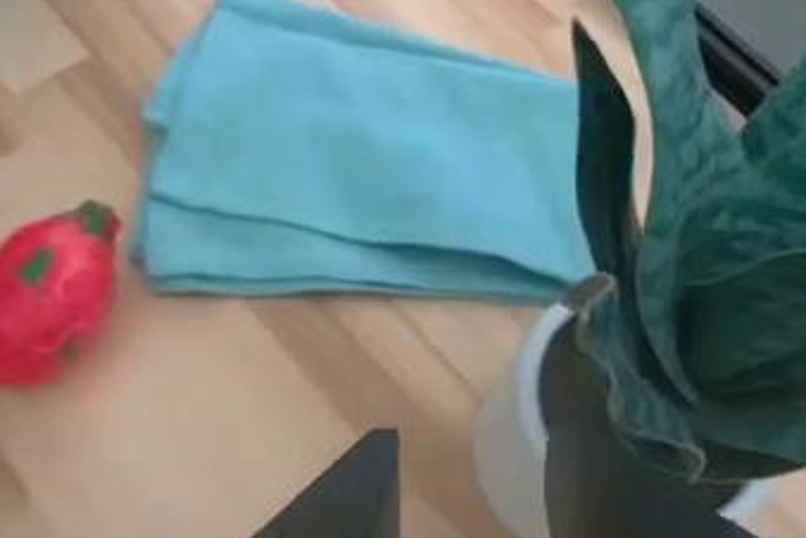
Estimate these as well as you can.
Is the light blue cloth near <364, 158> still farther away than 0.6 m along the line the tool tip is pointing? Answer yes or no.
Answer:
No
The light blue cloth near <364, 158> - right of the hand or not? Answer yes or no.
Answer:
No
